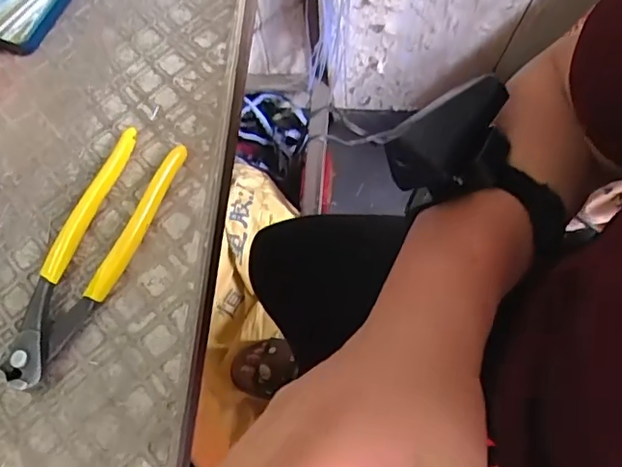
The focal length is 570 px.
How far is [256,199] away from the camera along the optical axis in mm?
1059

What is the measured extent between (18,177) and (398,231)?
341mm

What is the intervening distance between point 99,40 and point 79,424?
270 millimetres

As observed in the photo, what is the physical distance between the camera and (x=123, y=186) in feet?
1.20

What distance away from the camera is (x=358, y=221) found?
56.6 cm

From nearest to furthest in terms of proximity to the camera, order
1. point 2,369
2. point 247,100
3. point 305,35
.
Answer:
point 2,369 < point 305,35 < point 247,100

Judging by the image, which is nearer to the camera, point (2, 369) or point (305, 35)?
point (2, 369)

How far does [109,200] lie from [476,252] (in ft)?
0.76

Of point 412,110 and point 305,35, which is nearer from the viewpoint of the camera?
point 305,35

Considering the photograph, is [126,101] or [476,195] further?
[126,101]

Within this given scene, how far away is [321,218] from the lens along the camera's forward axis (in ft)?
1.88

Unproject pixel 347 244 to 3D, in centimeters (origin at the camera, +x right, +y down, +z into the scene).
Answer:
(3.8, 1.2, 58.1)

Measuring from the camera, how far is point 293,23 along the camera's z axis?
3.666 feet

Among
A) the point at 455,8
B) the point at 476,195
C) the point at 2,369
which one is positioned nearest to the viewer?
the point at 476,195

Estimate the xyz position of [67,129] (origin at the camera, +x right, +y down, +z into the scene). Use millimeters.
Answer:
(-165, -70, 388)

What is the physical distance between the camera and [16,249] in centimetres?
35.5

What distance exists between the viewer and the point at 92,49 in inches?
16.36

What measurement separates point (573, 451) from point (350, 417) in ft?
0.52

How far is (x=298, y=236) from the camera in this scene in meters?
0.58

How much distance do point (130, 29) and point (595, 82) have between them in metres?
0.31

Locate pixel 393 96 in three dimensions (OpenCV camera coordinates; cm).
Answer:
(18.4, -30.2, 126.2)

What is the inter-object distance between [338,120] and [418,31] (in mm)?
255

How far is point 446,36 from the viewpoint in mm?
1063
